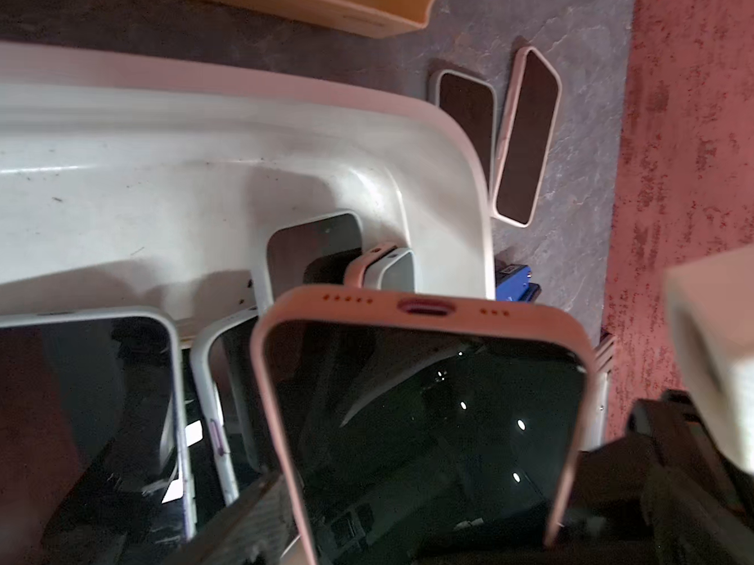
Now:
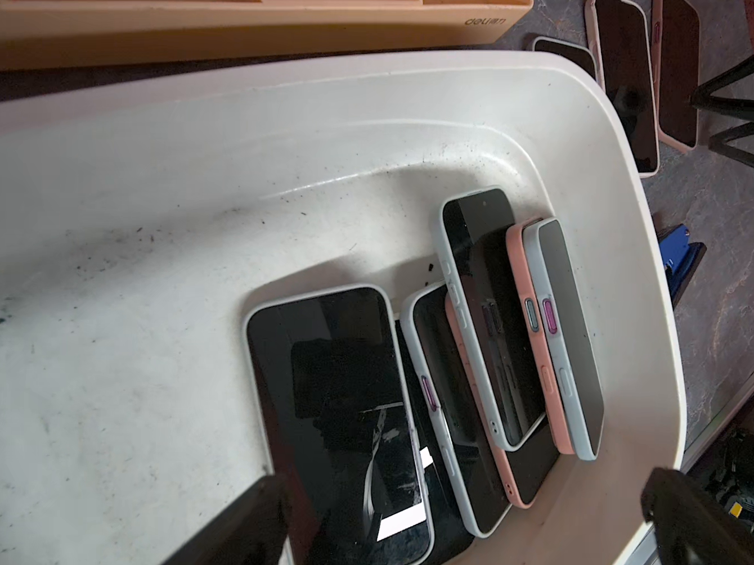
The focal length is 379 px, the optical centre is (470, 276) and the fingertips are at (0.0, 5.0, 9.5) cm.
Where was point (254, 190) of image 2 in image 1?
out of view
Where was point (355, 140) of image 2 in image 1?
[159, 124]
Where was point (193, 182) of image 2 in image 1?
out of view
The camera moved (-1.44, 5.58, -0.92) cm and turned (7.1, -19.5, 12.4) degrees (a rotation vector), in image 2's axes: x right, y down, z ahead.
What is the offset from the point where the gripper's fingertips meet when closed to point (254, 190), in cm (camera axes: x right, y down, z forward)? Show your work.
Same point in image 1: out of view, so can't triangulate
Estimated depth ≈ 19.5 cm
Right of the camera ≈ -11.2 cm
Down from the camera ≈ -4.1 cm
Offset = (right, down, depth) − fingertips = (-11.2, -4.1, 19.5) − (0.0, 5.0, 9.5) = (-11.2, -9.1, 10.0) cm
Would closing now pinch that exact spot? no
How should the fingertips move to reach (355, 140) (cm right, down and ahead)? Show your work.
Same point in image 1: (159, 124)
Lens distortion: small
With the camera's turn undone = (159, 124) rotated by (-7.1, 19.5, -12.4) degrees = (323, 241)
Disparity in y = 241 − 140 = 101 px
Pixels from centre = 241 − 276 = -35 px
Depth = (focal length × move down − pixels from centre × move ahead) / disparity = (379 × 5.58 − (-35) × (-0.92)) / 101 = (2114.82 − 32.2) / 101 = 2082.62 / 101 = 20.6 cm
Right of the camera ≈ -6.2 cm
Down from the camera ≈ -6.9 cm
Offset = (right, down, depth) − fingertips = (-6.2, -6.9, 20.6) − (0.0, 5.0, 9.5) = (-6.2, -11.9, 11.1) cm
Would closing now pinch that exact spot? no
